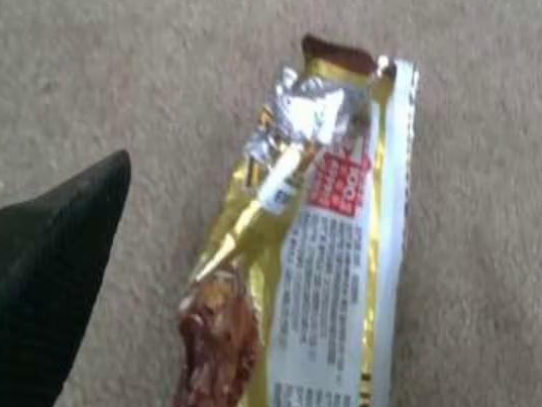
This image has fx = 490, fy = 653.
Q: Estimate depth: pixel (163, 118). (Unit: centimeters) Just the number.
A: 15.4
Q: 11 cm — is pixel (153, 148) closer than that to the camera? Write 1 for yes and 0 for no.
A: 0
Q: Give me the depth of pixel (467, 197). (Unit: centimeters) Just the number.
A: 16.7
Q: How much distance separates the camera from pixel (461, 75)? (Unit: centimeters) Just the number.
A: 18.3
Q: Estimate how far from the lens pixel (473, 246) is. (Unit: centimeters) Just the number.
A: 16.2
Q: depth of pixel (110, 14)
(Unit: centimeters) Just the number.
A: 16.1
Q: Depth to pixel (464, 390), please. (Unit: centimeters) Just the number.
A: 14.8
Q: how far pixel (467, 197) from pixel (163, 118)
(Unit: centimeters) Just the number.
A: 10.4
